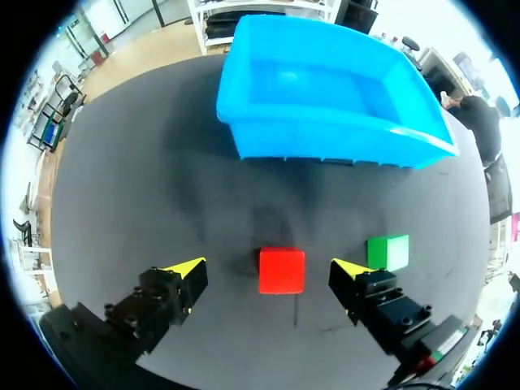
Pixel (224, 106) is 7 cm above the table.
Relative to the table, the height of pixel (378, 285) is 8 cm.
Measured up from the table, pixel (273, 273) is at 3 cm.
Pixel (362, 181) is 0 cm above the table.
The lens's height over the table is 14 cm.
